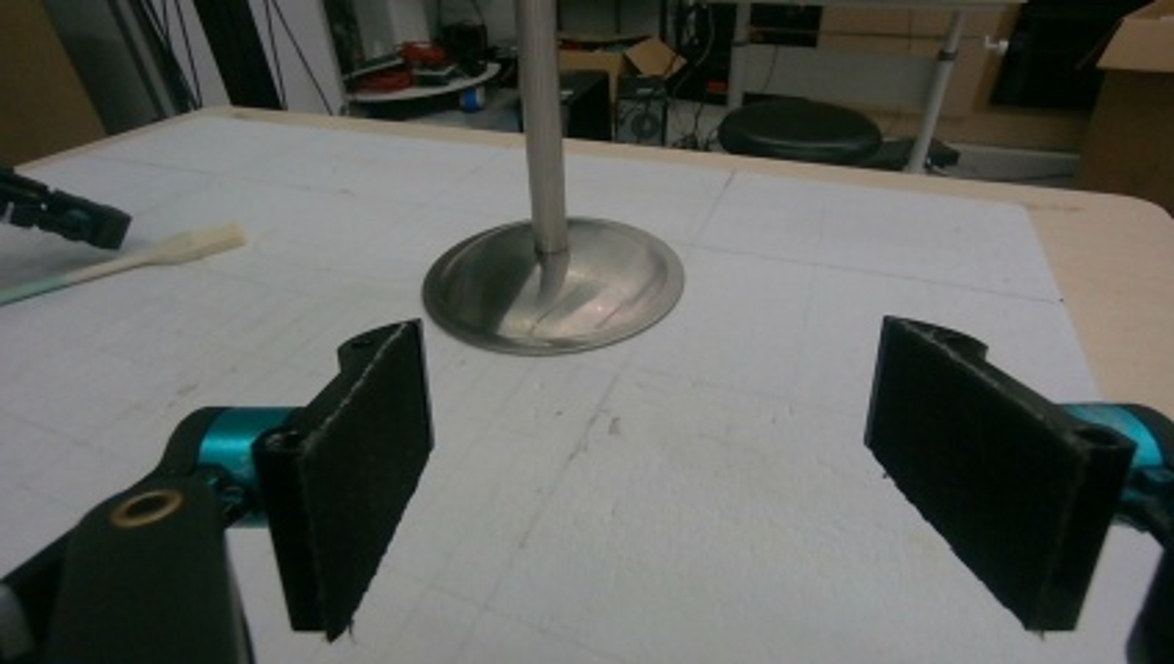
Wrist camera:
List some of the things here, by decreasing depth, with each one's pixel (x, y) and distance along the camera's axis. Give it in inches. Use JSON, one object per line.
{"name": "cardboard box", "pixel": [649, 56], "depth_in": 94.9}
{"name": "black computer tower", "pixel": [582, 95], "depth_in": 70.3}
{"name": "metal stand", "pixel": [945, 62], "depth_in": 63.2}
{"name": "black round stool", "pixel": [796, 128], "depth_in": 46.0}
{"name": "metal stand", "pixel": [552, 283], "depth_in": 12.8}

